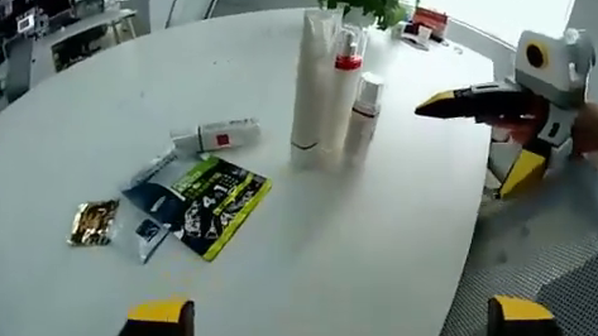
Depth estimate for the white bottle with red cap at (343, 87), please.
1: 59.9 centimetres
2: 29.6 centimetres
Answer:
2
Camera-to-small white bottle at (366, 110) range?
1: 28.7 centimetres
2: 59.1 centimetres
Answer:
1
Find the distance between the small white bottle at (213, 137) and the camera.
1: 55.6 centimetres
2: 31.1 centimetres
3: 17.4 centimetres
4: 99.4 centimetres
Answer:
2
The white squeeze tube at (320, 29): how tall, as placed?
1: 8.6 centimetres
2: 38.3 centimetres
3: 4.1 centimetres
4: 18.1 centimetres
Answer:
4
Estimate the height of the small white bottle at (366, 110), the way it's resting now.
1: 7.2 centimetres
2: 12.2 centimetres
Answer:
2
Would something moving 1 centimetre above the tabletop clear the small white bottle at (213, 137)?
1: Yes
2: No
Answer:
2
